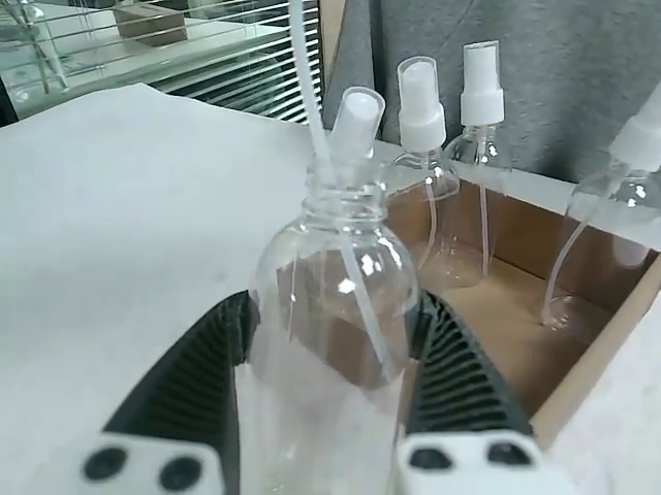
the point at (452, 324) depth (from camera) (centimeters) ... 11
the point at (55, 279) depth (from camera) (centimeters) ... 34
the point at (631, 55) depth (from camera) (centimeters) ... 34
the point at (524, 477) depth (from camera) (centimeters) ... 7
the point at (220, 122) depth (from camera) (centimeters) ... 61
